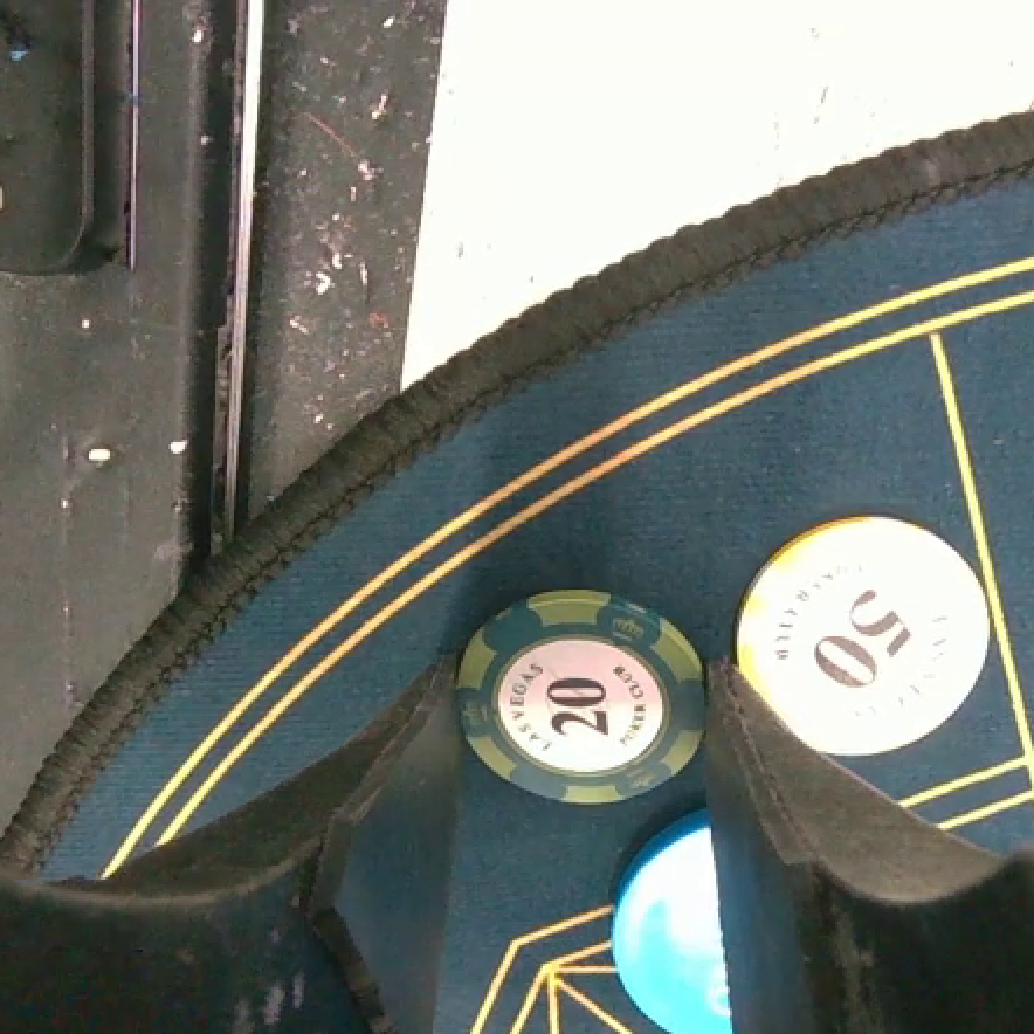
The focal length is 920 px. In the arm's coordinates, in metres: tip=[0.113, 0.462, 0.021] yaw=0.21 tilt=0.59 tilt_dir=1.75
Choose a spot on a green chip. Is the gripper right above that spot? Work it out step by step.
Green chip: pixel (581, 688)
Where the gripper would land: (591, 688)
Error right in the image ≈ -0.002 m
Error up in the image ≈ 0.001 m
Image right, in the arm's axes = (cos(yaw), sin(yaw)) = (cos(0.21), sin(0.21)) = (0.978, 0.208)
Image up, in the arm's axes = (-sin(yaw), cos(yaw)) = (-0.208, 0.978)
Move = error right × image right + error up × image up = -0.002 × (0.978, 0.208) + 0.001 × (-0.208, 0.978) = (-0.002, 0.001) m
Target = tip + move = (0.113, 0.462) + (-0.002, 0.001) = (0.111, 0.463) m
Distance to move = √((-0.002)² + 0.001²) = 0.002 m
Lined up (within 0.02 m)? 0.002 < 0.02, so yes
